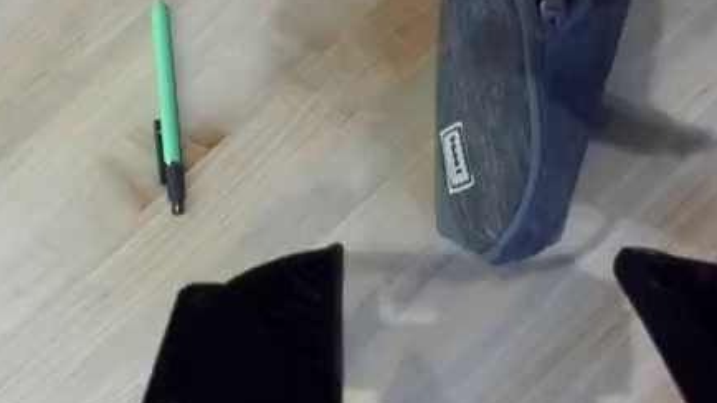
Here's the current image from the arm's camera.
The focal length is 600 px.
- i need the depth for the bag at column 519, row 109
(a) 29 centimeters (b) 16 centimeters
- (a) 29 centimeters
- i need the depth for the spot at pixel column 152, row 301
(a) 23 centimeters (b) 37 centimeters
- (b) 37 centimeters
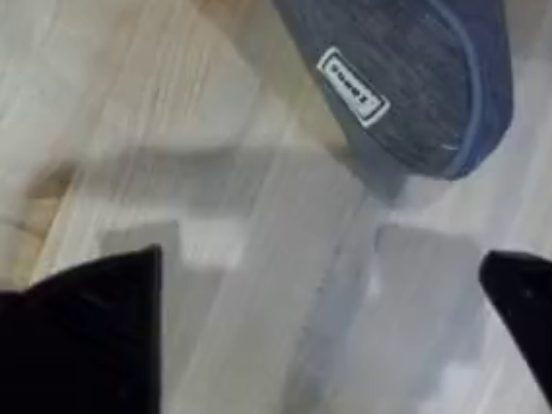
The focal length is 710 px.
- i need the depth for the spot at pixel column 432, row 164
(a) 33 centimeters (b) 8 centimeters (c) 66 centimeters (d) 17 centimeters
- (a) 33 centimeters
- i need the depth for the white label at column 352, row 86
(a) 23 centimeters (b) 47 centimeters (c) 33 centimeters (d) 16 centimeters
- (c) 33 centimeters
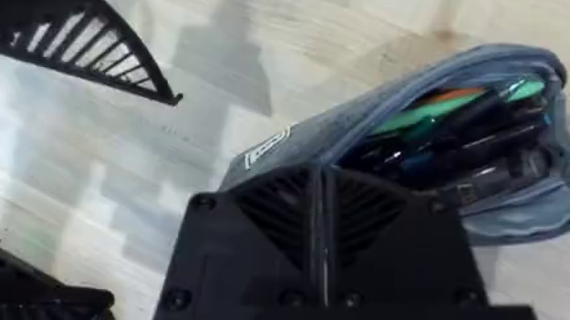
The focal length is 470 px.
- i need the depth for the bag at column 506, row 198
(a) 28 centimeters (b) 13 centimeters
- (a) 28 centimeters
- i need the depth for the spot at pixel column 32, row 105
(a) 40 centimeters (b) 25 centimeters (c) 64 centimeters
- (a) 40 centimeters
